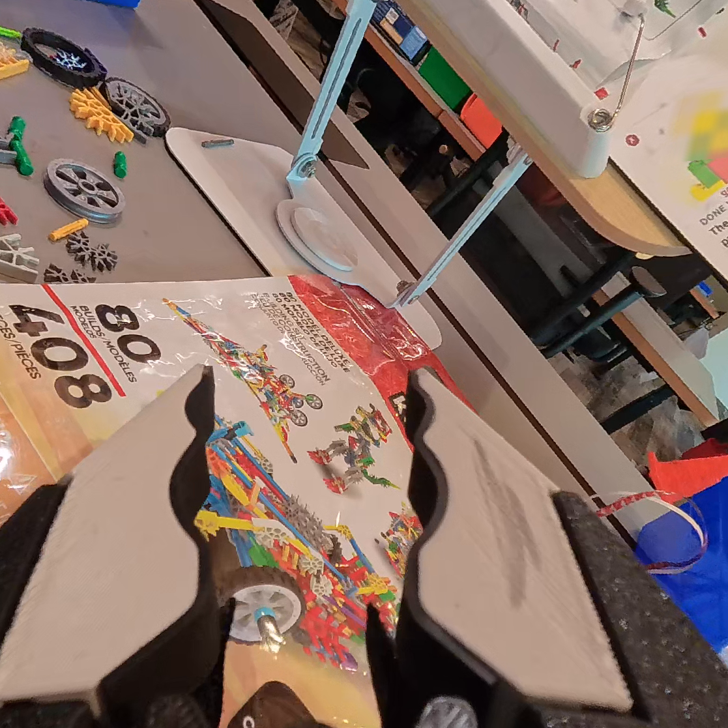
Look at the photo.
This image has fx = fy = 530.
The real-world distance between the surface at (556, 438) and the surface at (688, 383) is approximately 52 inches.
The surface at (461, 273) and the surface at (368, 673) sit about 20 inches from each other.
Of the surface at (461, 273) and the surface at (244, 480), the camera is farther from the surface at (461, 273).
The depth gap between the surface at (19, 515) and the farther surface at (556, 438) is 17 inches.
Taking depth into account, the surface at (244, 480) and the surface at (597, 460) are 17 inches apart.
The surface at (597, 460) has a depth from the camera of 21 inches.
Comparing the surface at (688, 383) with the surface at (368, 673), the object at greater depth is the surface at (688, 383).
